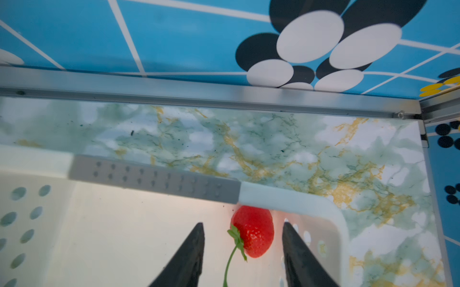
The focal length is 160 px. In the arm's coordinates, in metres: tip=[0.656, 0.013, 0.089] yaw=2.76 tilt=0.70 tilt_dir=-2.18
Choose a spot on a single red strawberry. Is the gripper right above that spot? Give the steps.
Single red strawberry: pixel (254, 231)
Spot straight below the gripper: (226, 210)
Error right in the picture ≈ 0.018 m
Error up in the picture ≈ -0.009 m
Picture right, in the arm's axes = (cos(yaw), sin(yaw)) = (cos(2.76), sin(2.76)) = (-0.928, 0.372)
Picture up, in the arm's axes = (-sin(yaw), cos(yaw)) = (-0.372, -0.928)
Move = error right × picture right + error up × picture up = 0.018 × (-0.928, 0.372) + (-0.009) × (-0.372, -0.928) = (-0.013, 0.015) m
Target = tip + move = (0.656, 0.013) + (-0.013, 0.015) = (0.643, 0.028) m
Length of the move = √((-0.013)² + 0.015²) = 0.01985 m
Lined up (within 0.02 m)? 0.01985 < 0.02, so yes
